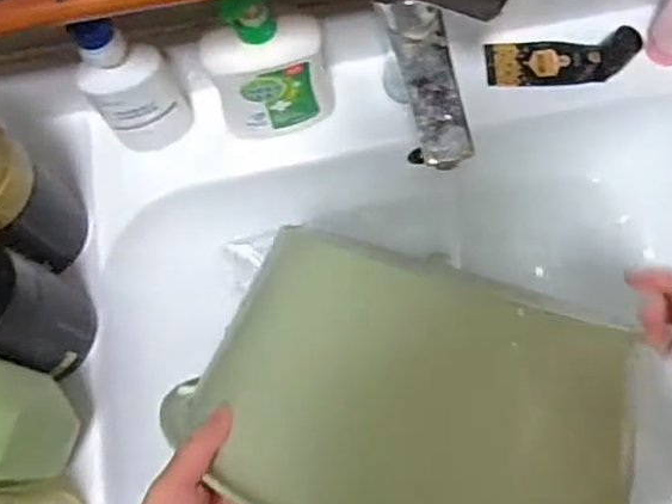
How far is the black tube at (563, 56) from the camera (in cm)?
67.0
